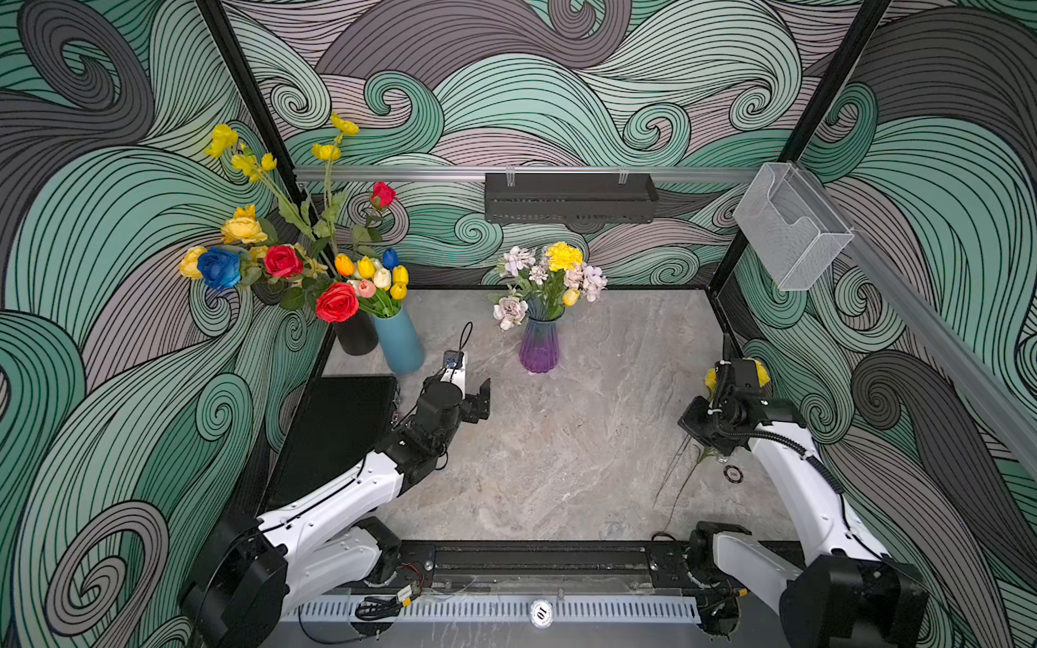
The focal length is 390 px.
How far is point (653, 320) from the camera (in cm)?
115.4
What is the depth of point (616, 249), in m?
1.181
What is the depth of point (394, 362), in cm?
102.0
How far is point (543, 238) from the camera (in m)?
1.148
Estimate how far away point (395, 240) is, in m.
1.146
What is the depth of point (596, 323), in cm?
115.1
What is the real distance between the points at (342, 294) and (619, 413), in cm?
68.3
